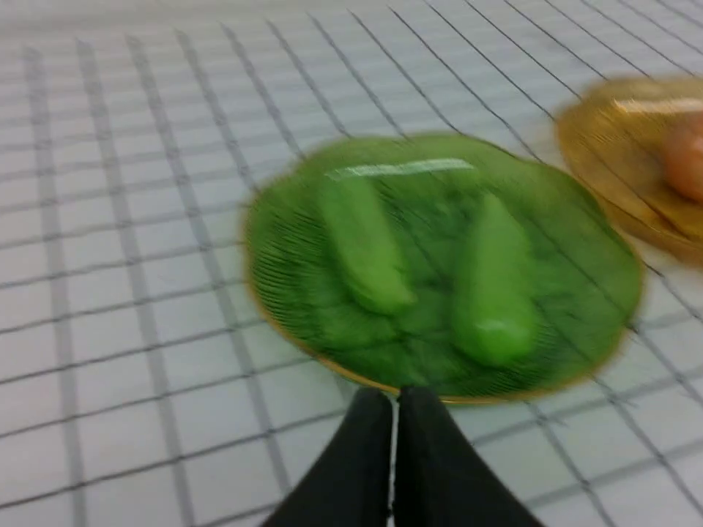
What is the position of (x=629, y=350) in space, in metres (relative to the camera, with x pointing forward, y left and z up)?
(0.403, -0.172, -0.054)

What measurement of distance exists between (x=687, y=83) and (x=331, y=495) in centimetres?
60.9

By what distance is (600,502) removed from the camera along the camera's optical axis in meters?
0.33

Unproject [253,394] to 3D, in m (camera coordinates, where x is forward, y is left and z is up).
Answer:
(0.367, 0.054, -0.072)

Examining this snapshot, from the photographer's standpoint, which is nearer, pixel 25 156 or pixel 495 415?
pixel 495 415

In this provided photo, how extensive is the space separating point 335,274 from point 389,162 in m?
0.11

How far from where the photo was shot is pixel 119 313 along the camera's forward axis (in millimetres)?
406

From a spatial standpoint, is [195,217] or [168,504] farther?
[195,217]

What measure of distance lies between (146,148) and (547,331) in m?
0.33

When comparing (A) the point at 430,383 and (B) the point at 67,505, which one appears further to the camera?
(A) the point at 430,383

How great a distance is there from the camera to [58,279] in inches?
16.66

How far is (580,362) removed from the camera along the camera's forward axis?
14.09 inches

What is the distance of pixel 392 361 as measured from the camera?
0.38 m

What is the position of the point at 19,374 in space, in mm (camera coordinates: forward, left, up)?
(371, 181, -61)

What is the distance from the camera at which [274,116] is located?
22.43 inches

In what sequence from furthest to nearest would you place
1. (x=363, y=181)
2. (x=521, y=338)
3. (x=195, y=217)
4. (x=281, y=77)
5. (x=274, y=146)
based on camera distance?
(x=281, y=77) → (x=274, y=146) → (x=195, y=217) → (x=363, y=181) → (x=521, y=338)

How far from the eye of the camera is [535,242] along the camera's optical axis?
0.45 metres

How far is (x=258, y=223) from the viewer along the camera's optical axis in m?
0.43

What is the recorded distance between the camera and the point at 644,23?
76.4 cm

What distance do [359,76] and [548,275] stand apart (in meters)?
0.30

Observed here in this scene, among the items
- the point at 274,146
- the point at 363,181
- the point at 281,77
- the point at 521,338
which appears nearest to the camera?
the point at 521,338

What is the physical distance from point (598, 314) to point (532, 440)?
0.09m

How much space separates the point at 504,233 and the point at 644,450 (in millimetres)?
145
